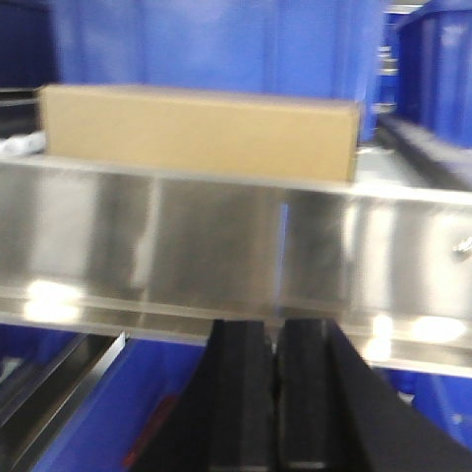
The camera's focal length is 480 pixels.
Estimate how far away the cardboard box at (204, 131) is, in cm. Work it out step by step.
True size ≈ 22.6 cm
Opposite edges: (41, 120), (356, 143)
Apparent size = √((356 − 41)² + (143 − 120)²) = 316 px
Distance from the camera = focal length × true size / apparent size = 480 × 22.6 / 316 = 34.3 cm
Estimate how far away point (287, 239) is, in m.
0.25
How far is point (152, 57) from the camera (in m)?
0.50
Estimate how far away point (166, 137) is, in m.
0.33
